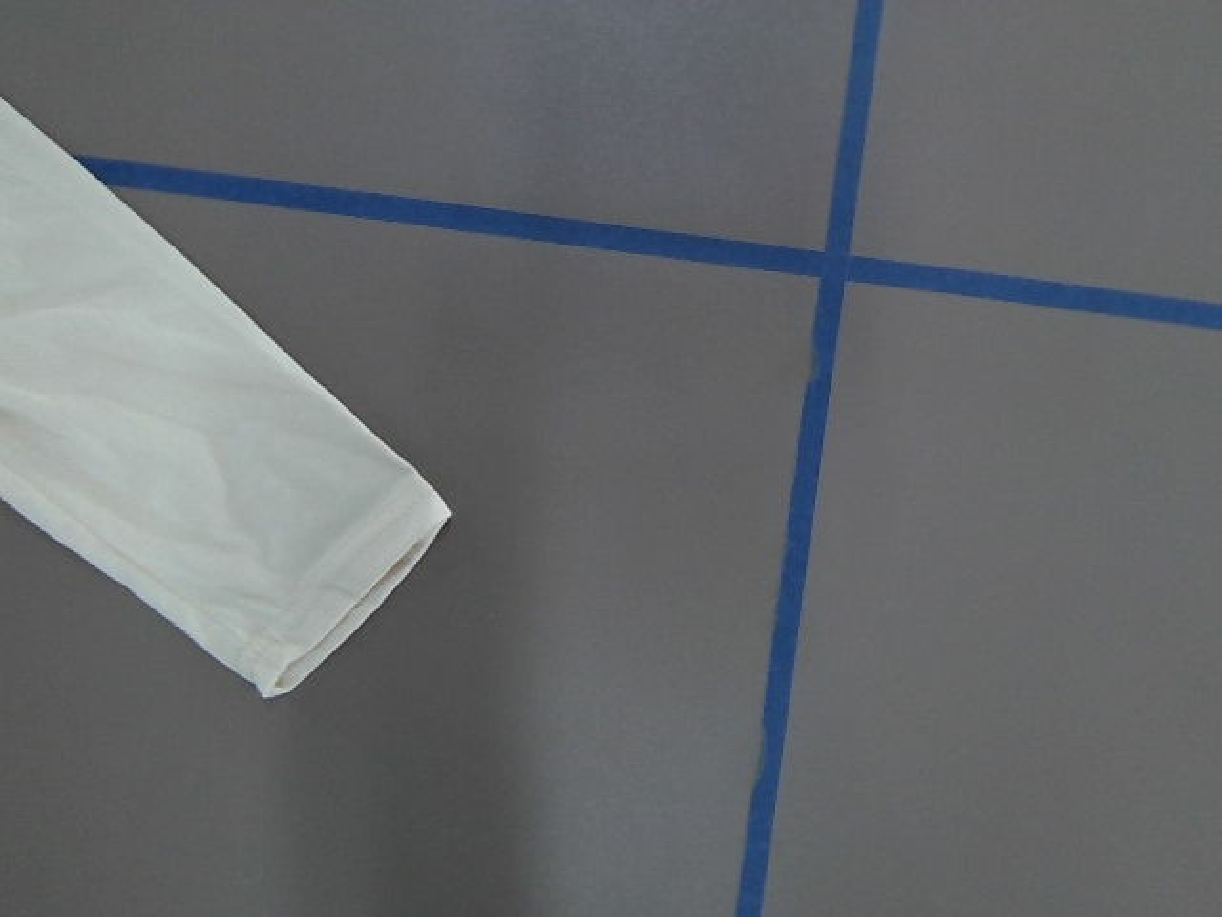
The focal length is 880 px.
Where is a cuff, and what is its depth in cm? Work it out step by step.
Pixel: (327, 595)
Edge pixels: (256, 685), (432, 489)
Apparent size = √((432 - 256)² + (685 - 489)²) = 263 px
Real size ≈ 9.8 cm
Distance = focal length · real size / apparent size = 880 · 9.8 / 263 = 32.8 cm
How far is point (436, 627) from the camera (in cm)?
34.4
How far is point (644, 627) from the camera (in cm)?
34.4
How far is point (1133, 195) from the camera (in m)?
0.347
